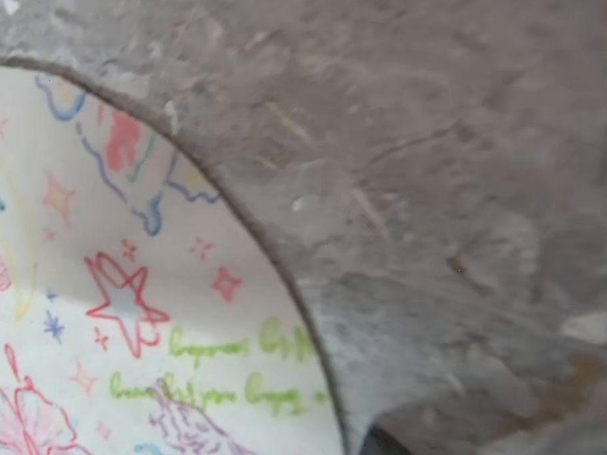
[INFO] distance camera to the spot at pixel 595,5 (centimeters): 7.6
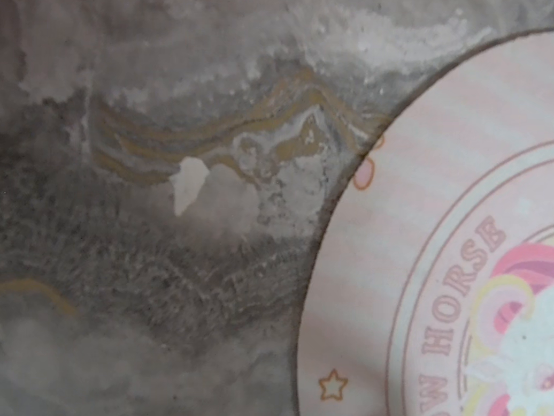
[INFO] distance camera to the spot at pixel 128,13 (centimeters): 8.7
